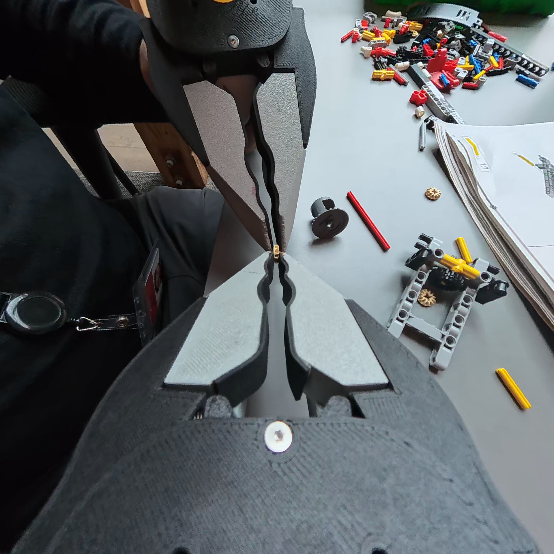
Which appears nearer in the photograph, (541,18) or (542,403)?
(542,403)

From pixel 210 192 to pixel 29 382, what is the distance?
1.063 feet

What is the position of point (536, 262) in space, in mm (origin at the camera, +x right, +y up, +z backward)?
(188, 11, -168)

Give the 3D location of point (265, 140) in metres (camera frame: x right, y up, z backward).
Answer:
(-0.007, 0.080, -0.136)

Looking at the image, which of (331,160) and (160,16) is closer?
(160,16)

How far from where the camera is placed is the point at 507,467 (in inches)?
5.15

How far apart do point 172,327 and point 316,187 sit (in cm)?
18.2

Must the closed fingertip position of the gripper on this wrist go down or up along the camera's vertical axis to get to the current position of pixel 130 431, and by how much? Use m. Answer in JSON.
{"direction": "down", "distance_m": 0.050}

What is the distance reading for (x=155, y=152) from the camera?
3.103 ft

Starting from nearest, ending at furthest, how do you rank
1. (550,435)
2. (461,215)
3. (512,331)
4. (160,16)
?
(160,16) → (550,435) → (512,331) → (461,215)

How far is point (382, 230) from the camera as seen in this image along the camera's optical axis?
7.73 inches

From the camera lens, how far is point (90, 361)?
0.188 meters

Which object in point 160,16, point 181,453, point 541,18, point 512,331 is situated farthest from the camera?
point 541,18

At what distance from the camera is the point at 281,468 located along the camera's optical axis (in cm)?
4.5

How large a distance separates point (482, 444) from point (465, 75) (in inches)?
14.94

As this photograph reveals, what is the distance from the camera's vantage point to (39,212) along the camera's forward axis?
0.175m

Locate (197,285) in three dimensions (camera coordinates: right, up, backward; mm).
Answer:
(-104, -12, -304)

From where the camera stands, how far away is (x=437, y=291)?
174mm

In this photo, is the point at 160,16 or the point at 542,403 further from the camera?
the point at 542,403

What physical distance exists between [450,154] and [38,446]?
0.423 m

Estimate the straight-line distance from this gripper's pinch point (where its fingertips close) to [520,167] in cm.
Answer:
25.5

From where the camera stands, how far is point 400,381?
6.5 cm

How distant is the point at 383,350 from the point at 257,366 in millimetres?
40

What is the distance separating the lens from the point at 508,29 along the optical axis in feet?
1.102

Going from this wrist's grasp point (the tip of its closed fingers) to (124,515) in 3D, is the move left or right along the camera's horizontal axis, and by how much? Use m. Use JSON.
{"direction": "left", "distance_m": 0.026}

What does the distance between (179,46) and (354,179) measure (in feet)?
0.529

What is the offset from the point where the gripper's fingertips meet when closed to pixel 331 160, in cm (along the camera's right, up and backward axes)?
(5.4, 10.1, -7.7)
